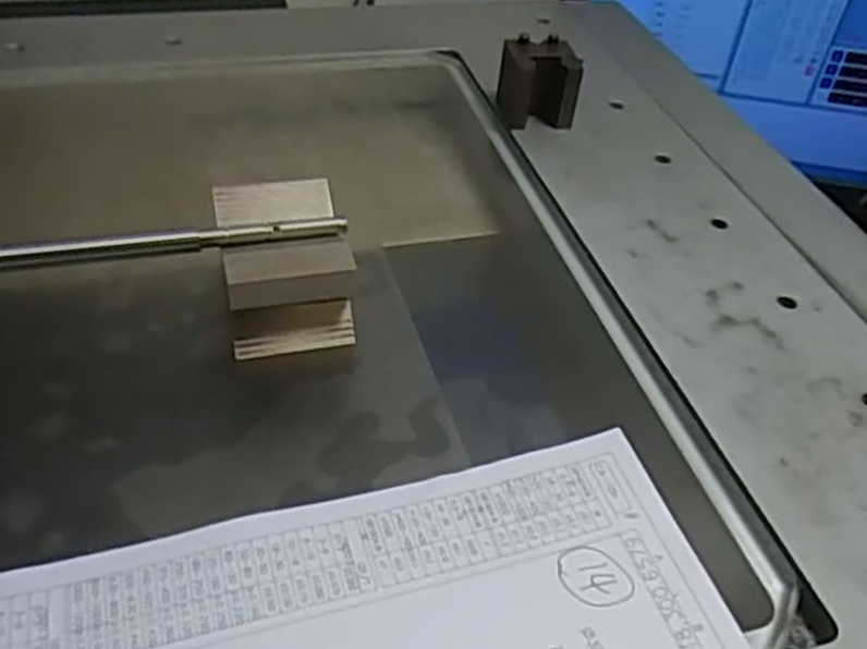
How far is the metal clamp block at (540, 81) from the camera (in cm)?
39.2
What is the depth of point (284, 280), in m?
0.245
